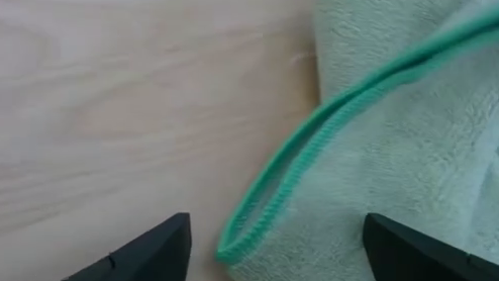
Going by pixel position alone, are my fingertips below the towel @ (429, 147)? yes
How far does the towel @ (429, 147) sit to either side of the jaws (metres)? right 0.054 m
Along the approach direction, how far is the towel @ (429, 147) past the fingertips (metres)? 0.016 m
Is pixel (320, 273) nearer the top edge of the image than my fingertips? no
